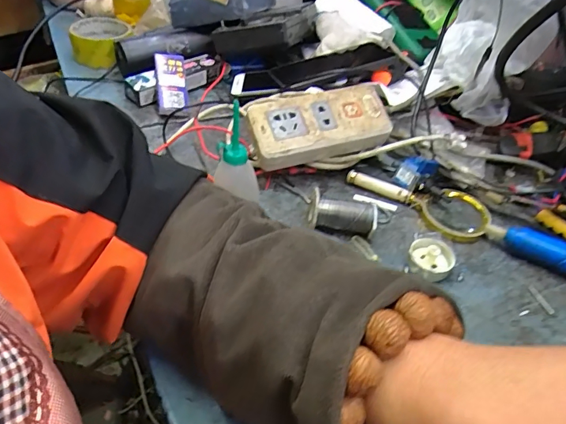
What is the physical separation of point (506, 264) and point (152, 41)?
0.54 metres

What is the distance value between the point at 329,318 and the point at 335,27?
0.55m

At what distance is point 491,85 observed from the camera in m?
0.52

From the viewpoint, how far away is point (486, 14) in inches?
20.83

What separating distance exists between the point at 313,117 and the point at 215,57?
241 millimetres

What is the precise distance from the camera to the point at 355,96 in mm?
488

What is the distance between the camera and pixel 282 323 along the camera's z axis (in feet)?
0.62

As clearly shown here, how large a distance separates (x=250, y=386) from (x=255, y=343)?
2.1 cm

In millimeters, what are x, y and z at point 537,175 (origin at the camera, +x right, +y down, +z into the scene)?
(307, -44, 530)

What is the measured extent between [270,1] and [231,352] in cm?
65.6

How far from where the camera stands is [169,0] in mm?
636

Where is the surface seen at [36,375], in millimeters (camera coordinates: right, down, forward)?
(-108, 72, 195)

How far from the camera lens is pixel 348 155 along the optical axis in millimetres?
485

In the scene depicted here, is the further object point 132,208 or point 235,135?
point 235,135

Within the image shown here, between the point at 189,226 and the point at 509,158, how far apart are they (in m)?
0.42

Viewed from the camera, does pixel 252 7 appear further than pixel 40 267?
Yes

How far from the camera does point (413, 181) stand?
46.7 centimetres

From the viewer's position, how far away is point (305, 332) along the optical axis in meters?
0.18

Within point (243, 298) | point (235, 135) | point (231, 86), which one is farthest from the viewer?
point (231, 86)

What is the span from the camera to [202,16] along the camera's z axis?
0.62m

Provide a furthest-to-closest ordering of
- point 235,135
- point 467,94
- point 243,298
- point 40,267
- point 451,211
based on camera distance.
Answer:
point 467,94 > point 451,211 > point 235,135 > point 40,267 > point 243,298

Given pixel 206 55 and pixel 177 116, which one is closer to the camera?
pixel 177 116

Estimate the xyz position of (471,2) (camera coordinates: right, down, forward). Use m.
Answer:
(0.230, -0.256, 0.537)
